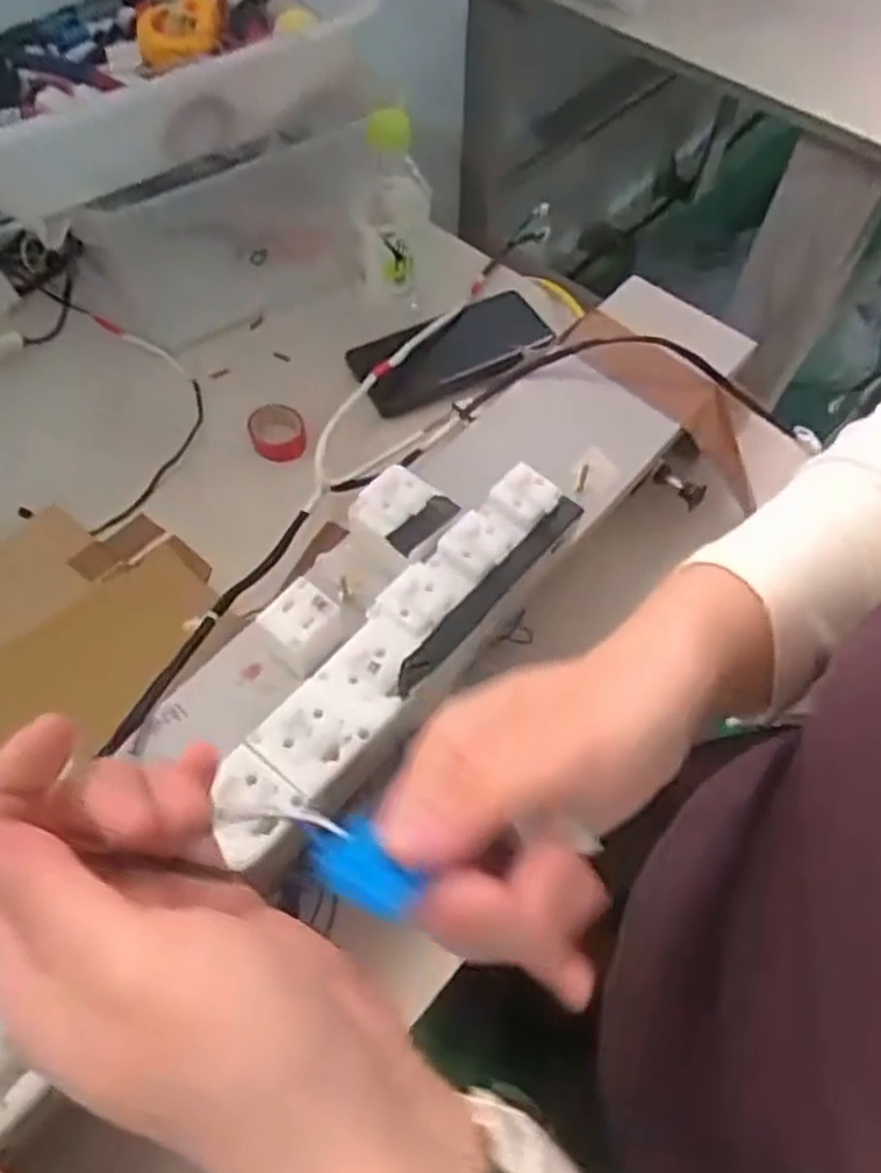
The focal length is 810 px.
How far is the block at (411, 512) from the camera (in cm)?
46.7
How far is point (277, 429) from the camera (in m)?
0.62
